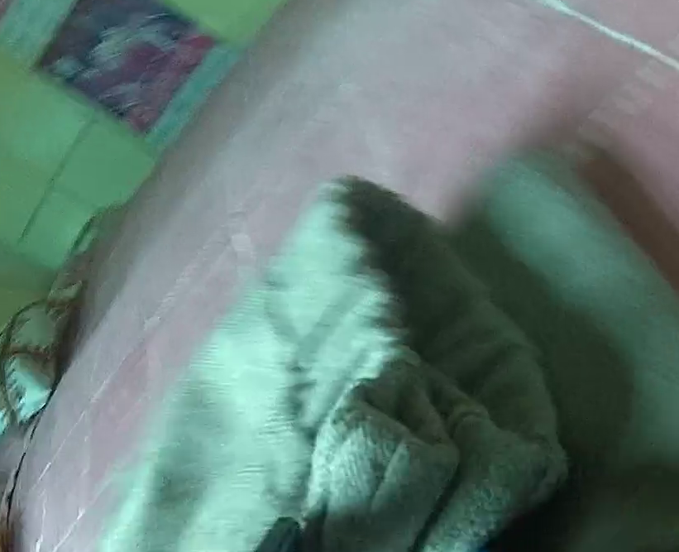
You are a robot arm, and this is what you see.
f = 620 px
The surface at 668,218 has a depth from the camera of 0.179 meters.
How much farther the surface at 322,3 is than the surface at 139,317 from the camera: 0.189 meters.
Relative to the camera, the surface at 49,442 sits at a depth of 0.812 meters.
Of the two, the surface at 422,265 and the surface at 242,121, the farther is the surface at 242,121.
